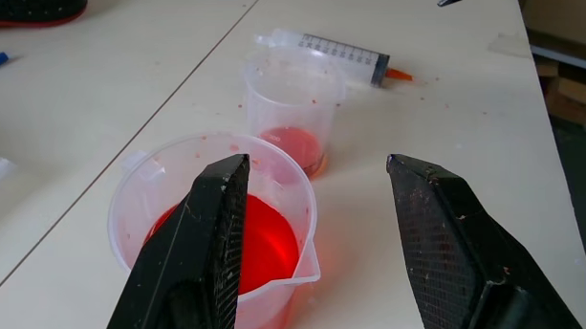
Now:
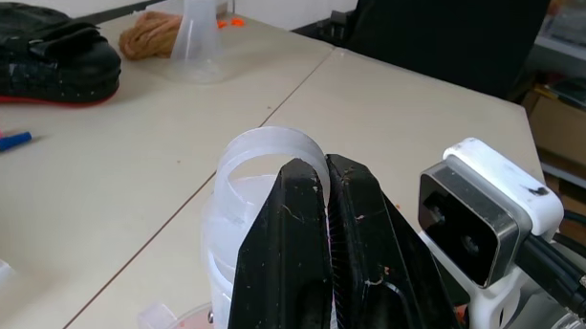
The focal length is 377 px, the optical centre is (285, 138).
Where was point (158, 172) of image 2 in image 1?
[138, 74]
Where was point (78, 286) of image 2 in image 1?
[76, 175]
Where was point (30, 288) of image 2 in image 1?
[31, 180]
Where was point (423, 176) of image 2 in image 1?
moved
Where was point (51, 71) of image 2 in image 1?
out of view
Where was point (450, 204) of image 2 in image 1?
moved
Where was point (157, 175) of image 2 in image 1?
[137, 77]
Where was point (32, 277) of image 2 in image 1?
[31, 172]
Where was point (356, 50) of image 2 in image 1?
out of view
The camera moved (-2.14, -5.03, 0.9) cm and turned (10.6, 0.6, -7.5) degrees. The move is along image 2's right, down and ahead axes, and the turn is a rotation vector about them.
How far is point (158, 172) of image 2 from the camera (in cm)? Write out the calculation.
In image 1: (138, 74)
Lens distortion: small
Without the rotation = (138, 74) rotated by (-10.6, -0.6, 7.5) degrees = (141, 125)
Disparity in y = 125 - 172 = -47 px
Pixels from centre = 125 - 138 = -13 px
Depth = (focal length * move down - pixels from centre * move ahead) / disparity = (377 * (-5.03) - (-13) * 0.9) / (-47) = (-1896.31 - (-11.7)) / (-47) = -1884.61 / (-47) = 40.1 cm
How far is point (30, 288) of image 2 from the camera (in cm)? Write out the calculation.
In image 1: (31, 180)
Lens distortion: too large to triangulate
Estimated depth: about 27.0 cm
